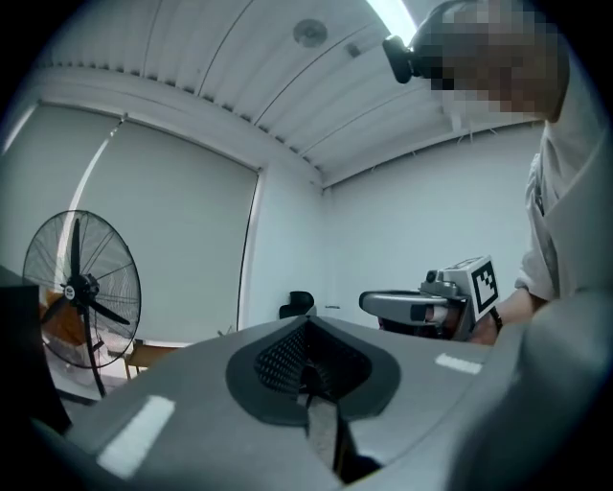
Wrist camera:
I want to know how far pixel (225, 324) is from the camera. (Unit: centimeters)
113.3 centimeters.
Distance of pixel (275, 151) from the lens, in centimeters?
148.9 centimeters.
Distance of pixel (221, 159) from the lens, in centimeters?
131.8 centimeters.
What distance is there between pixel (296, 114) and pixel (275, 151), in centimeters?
47.3 centimeters.
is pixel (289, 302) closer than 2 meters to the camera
Yes.
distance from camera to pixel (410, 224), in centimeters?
131.8 centimeters.
